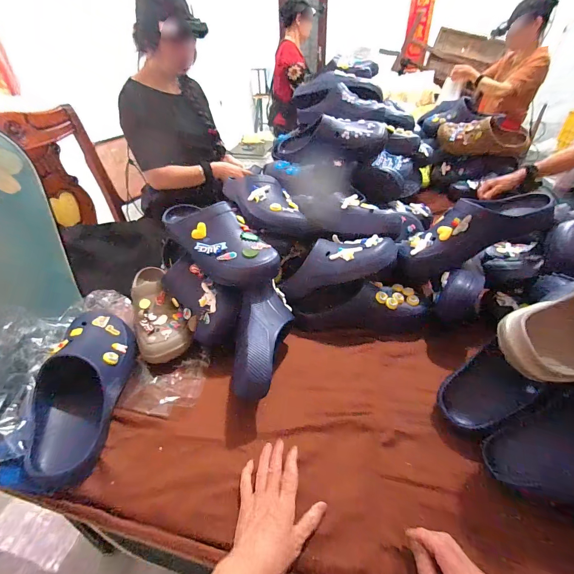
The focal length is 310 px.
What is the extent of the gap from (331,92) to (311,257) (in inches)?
23.24

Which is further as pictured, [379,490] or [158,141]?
[158,141]

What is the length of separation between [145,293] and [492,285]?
2.383 feet

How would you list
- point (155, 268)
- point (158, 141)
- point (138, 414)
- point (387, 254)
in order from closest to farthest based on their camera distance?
point (138, 414)
point (387, 254)
point (155, 268)
point (158, 141)

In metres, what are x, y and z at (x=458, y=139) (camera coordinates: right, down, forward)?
(0.596, -0.510, 1.062)

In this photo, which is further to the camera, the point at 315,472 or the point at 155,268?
the point at 155,268

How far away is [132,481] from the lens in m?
0.45

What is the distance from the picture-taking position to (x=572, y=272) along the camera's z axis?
20.14 inches

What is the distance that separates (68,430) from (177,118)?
1.12 metres

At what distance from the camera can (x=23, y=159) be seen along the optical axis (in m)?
0.57

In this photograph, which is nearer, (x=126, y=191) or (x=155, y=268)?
(x=155, y=268)

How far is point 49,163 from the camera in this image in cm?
97.6

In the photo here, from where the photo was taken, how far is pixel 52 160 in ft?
3.22

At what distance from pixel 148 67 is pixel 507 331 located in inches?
50.70

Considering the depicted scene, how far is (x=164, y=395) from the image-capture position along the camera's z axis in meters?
0.53

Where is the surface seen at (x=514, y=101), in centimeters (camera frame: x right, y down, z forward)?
(122.1, -99.7, 164.7)

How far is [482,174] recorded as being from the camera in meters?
1.03

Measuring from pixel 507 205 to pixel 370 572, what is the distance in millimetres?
666

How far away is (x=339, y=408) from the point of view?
0.52 meters

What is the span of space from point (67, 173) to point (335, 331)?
1.04 meters

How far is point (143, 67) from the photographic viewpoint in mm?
1056

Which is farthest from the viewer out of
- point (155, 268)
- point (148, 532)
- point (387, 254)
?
point (155, 268)

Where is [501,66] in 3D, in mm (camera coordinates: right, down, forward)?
(1169, -1201, 1667)
